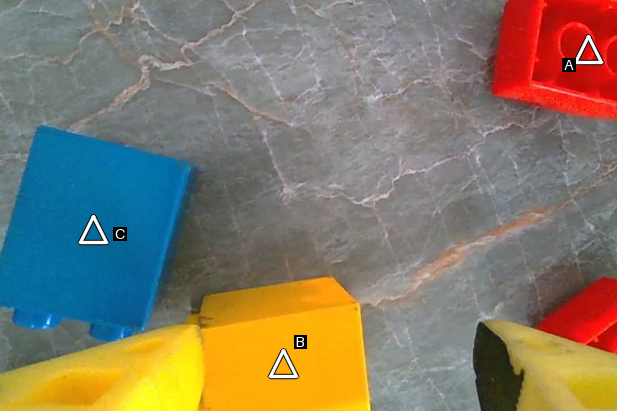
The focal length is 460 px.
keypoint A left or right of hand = right
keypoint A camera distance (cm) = 13
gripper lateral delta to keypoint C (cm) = left: 5
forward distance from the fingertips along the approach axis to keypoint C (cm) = 1
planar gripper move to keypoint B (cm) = left: 1; down: 1
